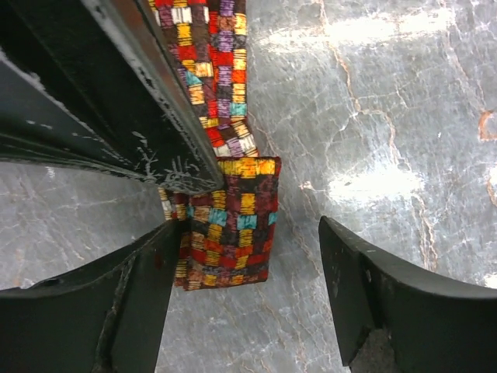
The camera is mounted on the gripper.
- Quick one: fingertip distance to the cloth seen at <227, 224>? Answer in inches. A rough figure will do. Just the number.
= 1
